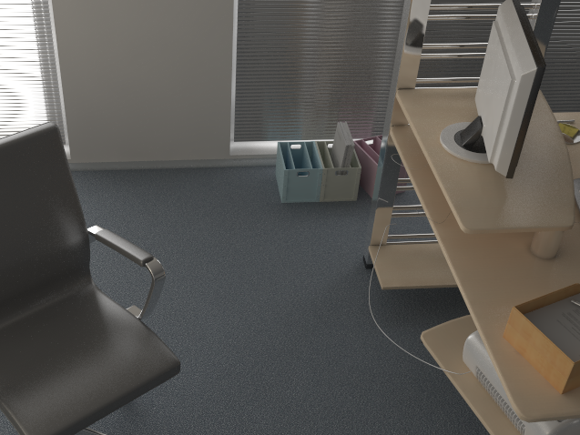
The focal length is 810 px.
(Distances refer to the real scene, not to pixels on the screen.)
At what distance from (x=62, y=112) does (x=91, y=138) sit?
8.4 inches

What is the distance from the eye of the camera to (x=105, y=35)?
363cm

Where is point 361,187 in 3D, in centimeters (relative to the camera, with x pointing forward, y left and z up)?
(405, -35, 15)

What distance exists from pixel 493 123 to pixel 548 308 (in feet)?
2.02

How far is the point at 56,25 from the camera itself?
140 inches

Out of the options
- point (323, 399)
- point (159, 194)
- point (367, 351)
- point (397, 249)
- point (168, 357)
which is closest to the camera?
point (168, 357)

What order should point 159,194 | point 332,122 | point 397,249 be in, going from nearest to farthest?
point 397,249 → point 159,194 → point 332,122

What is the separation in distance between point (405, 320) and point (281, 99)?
4.40 ft

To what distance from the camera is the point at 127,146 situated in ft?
13.1

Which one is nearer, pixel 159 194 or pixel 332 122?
pixel 159 194

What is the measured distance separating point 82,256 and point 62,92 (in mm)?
1619

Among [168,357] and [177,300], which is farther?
[177,300]

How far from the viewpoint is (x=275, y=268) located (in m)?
3.53

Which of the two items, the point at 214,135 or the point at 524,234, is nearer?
the point at 524,234

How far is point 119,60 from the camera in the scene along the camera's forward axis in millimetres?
3711

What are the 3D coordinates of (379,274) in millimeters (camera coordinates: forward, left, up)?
(3331, -364, -234)

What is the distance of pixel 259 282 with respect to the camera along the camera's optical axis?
3.45 metres

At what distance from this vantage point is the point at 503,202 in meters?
2.49

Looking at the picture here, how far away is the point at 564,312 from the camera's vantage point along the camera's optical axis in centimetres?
224

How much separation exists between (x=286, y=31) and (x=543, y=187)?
1.69 m

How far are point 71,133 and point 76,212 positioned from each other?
1.54 m

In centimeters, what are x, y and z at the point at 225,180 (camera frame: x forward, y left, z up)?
(403, 32, 18)

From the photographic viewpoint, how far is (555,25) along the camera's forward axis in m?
4.01
